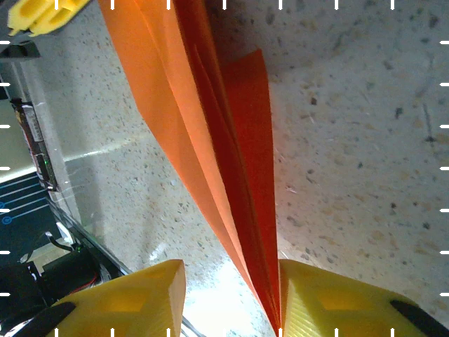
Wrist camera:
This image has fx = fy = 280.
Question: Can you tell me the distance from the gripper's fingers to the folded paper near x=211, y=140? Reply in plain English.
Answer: That's about 4.5 cm.

